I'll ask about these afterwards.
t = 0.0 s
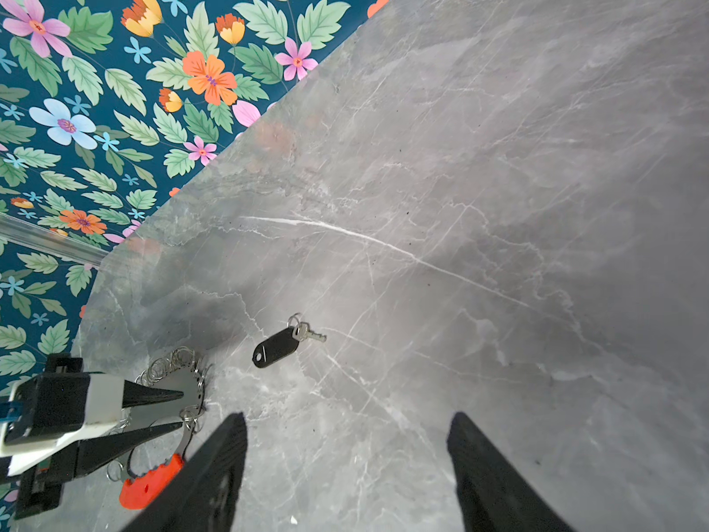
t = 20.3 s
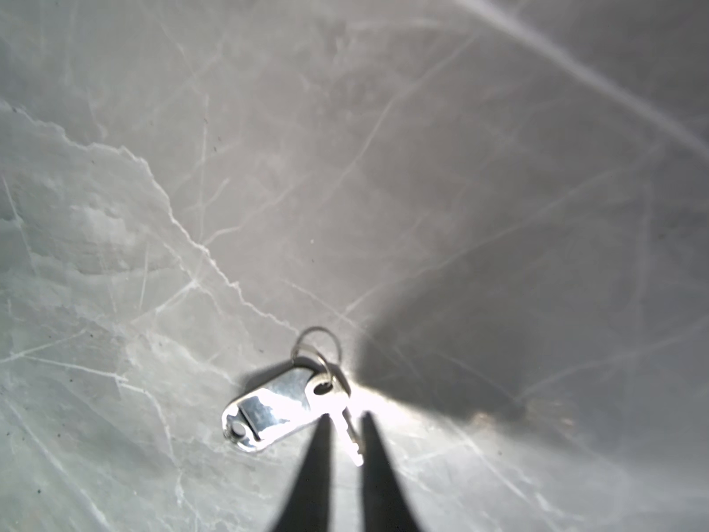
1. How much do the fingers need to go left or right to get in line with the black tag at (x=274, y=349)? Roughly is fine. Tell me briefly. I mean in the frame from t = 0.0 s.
Something like 59 mm to the left.
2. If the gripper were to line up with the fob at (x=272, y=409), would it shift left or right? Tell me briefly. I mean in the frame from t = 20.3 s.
Left, judging by the image.
